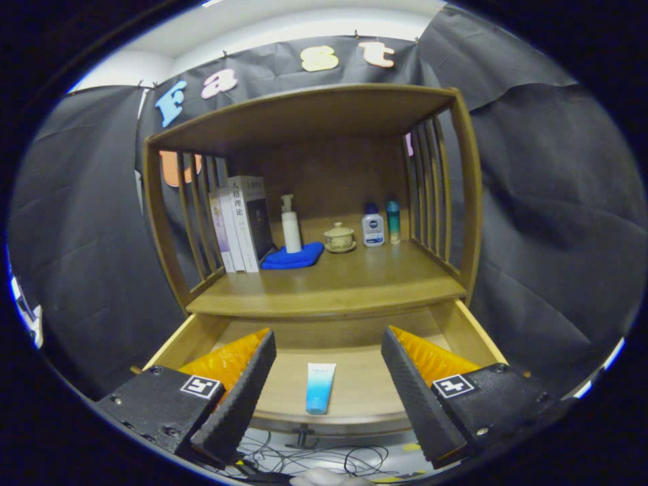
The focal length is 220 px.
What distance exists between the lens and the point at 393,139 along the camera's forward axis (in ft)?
1.775

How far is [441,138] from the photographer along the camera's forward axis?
0.316 metres

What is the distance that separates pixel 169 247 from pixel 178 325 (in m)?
1.069

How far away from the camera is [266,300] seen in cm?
36.7

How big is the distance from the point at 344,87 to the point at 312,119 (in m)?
0.150

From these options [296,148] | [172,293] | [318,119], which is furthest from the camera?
[172,293]

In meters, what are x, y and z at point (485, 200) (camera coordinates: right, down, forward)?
(0.676, -0.212, 0.708)

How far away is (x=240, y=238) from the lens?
0.497 meters

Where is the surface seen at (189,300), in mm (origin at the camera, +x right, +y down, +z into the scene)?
(-275, 131, 364)

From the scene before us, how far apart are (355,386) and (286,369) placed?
0.414 feet

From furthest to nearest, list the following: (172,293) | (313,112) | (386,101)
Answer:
1. (172,293)
2. (313,112)
3. (386,101)

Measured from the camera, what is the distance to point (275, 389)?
26.6cm

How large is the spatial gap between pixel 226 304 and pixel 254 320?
5.63 inches

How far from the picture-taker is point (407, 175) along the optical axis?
0.555 metres

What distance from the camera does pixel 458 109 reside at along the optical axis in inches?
8.47

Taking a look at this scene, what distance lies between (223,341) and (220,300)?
125 millimetres

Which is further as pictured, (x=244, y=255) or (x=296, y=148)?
(x=296, y=148)

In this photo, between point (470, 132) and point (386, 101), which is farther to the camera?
point (386, 101)

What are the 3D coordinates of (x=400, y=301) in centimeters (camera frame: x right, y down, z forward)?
(11.9, 10.4, 31.2)

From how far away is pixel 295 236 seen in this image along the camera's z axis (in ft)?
1.980

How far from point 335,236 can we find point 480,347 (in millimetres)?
448

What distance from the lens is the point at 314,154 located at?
57.3cm
